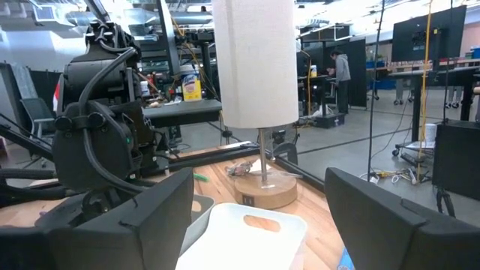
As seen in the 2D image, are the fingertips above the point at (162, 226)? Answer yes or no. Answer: yes
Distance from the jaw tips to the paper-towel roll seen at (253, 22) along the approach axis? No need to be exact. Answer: about 0.33m
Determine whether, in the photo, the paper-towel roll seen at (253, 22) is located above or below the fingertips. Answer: above
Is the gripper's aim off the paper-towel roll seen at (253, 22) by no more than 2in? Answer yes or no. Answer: no
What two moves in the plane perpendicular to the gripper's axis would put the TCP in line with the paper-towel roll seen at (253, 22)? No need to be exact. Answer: right 0.02m, up 0.09m
